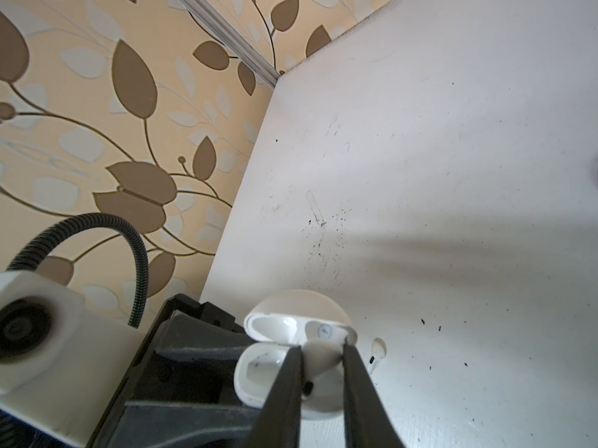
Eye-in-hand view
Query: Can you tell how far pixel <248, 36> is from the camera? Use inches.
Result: 27.9 in
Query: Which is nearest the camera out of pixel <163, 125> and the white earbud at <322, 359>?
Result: the white earbud at <322, 359>
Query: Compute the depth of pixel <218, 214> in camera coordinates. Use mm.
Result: 719 mm
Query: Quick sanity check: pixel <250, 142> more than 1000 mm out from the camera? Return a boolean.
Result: false
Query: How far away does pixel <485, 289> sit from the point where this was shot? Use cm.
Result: 20.9 cm
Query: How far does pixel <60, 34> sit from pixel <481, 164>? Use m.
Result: 0.750 m
